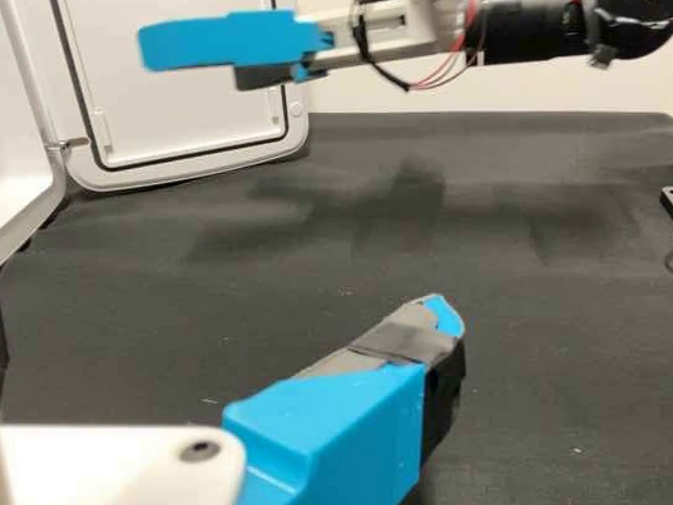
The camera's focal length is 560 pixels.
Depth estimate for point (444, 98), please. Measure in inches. Approximately 32.2 inches.
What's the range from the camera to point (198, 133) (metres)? Approximately 0.624 metres.
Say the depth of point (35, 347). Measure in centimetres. Approximately 37.6 centimetres.
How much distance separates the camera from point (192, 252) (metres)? Approximately 0.482 metres.
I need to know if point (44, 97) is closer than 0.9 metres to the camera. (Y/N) Y.
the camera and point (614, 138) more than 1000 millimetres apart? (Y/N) N.
